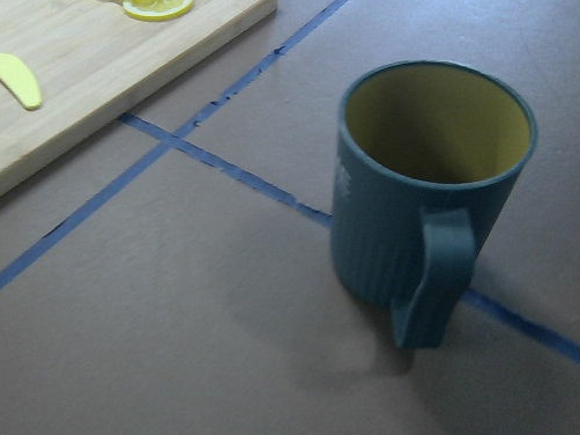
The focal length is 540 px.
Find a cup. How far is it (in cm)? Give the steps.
Location: (437, 138)
Edge pixels: (355, 295), (465, 67)
Size in the image = sqrt((465 - 355)^2 + (295 - 67)^2) = 253 px
Actual size ≈ 12.3 cm
Depth = focal length * actual size / size in the image = 540 * 12.3 / 253 = 26.3 cm
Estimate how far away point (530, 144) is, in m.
0.214
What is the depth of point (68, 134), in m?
0.356
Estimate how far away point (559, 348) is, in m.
0.259
